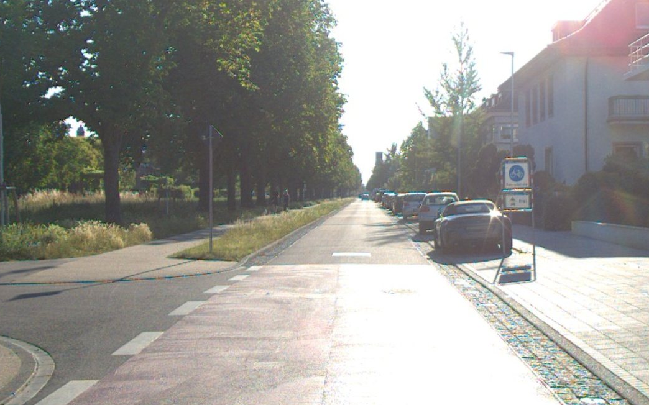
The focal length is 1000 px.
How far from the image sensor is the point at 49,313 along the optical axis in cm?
1366

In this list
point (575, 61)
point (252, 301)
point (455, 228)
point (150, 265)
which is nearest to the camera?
point (252, 301)

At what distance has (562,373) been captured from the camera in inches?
341

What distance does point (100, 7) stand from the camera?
1301 inches

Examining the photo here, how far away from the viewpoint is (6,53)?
2393 cm

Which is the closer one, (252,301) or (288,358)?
(288,358)

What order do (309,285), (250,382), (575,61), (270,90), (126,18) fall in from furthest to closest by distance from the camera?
(270,90) → (575,61) → (126,18) → (309,285) → (250,382)

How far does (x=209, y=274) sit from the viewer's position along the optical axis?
20268 mm

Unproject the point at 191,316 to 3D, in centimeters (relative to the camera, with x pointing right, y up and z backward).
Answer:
(-167, -137, -1281)

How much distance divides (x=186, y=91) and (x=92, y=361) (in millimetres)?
41798

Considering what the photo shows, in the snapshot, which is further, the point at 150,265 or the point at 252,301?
the point at 150,265

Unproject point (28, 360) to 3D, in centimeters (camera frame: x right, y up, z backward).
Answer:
(-284, -145, -987)

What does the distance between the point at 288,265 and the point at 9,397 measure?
14.5 metres

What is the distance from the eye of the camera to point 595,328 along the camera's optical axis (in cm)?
1116

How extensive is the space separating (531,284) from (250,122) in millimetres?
45670

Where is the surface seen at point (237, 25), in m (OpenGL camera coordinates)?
(-2.83, 5.46, -32.75)

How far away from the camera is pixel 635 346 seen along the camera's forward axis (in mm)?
9929

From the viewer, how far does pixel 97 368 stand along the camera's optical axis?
950 centimetres

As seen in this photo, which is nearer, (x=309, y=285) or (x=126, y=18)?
(x=309, y=285)

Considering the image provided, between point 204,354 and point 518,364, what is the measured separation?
9.97ft

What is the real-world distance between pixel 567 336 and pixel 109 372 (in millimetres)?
4907

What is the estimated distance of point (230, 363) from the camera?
30.9 feet

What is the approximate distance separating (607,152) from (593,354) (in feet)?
127
